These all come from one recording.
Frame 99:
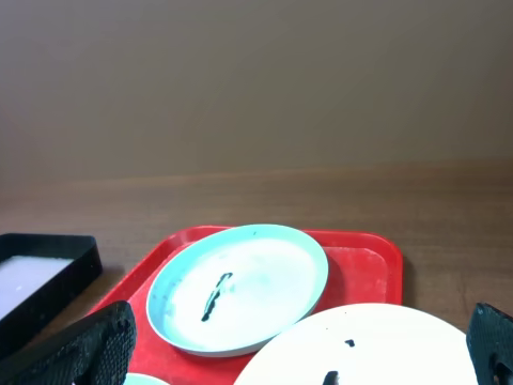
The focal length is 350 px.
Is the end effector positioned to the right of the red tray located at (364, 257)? No.
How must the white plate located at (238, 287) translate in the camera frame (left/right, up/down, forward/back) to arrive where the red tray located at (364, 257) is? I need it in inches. 5.5 inches to the right, 1.1 inches up and 0.9 inches forward.
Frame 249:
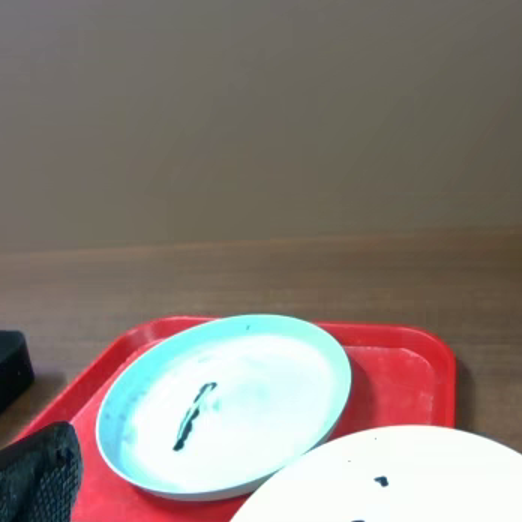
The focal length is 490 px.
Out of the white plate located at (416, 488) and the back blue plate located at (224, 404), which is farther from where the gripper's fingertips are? The back blue plate.
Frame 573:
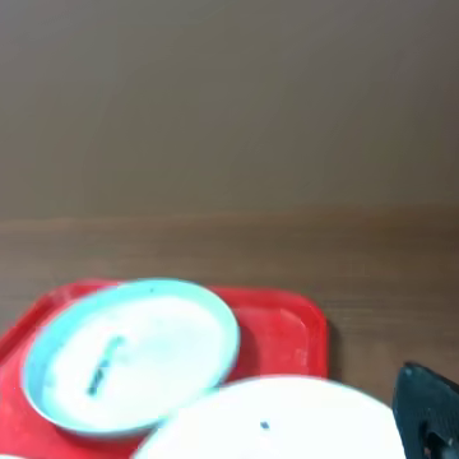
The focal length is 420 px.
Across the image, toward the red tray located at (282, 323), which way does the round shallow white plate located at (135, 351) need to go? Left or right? Right.
